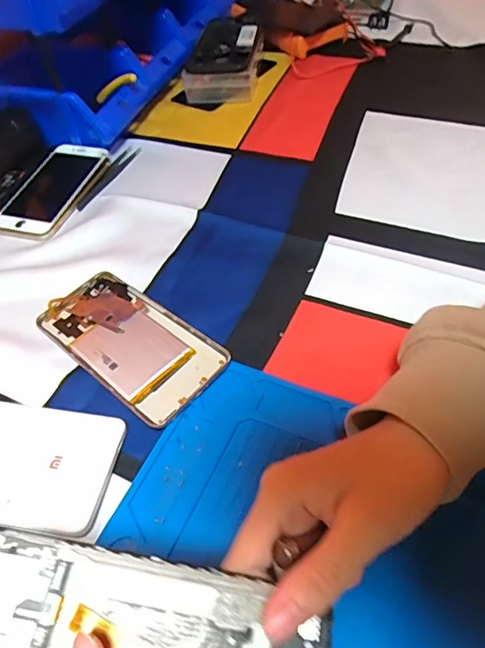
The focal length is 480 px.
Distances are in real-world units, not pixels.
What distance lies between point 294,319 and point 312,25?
53.6cm

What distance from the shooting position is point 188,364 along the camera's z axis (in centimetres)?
34.0

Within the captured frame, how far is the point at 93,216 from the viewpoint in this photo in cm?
46.5

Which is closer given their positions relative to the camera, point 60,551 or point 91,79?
point 60,551

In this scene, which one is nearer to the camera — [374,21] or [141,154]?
[141,154]

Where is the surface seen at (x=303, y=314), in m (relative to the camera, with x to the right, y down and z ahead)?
(0.047, -0.007, 0.368)

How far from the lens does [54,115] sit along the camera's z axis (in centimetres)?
51.1

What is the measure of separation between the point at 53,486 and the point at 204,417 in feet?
0.322

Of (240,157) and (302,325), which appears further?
(240,157)

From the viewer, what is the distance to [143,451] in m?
0.307

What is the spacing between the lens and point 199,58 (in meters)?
0.583

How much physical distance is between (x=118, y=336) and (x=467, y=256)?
28.5cm

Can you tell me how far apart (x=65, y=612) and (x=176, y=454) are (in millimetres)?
122

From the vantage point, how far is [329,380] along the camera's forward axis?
1.074ft

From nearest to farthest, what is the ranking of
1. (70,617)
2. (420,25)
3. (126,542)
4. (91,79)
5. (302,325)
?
(70,617) → (126,542) → (302,325) → (91,79) → (420,25)

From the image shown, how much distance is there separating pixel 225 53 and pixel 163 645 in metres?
0.610

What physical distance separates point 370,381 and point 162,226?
0.241m

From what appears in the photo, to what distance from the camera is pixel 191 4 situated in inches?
27.56

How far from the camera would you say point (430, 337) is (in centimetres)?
27.3

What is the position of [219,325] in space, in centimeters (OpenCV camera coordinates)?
(-1.7, 0.2, 36.8)

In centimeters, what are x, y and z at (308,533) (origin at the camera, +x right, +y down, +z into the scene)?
(2.9, 9.2, 21.0)

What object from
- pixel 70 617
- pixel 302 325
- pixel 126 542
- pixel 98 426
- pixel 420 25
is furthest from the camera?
pixel 420 25

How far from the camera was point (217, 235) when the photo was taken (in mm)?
435
